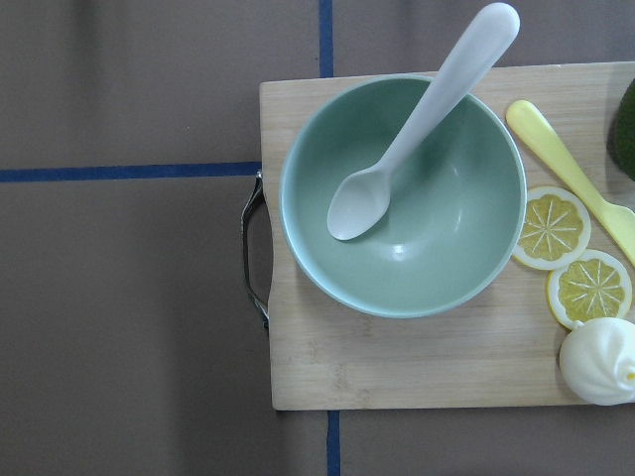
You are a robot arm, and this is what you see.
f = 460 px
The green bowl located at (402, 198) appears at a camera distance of 307 millimeters.
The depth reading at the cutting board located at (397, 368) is 329 millimeters.
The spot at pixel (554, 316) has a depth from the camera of 322 millimeters.
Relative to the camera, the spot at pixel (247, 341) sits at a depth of 350 millimeters.
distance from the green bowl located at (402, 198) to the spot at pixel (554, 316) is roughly 137 millimeters
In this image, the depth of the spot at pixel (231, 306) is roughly 350 millimeters.
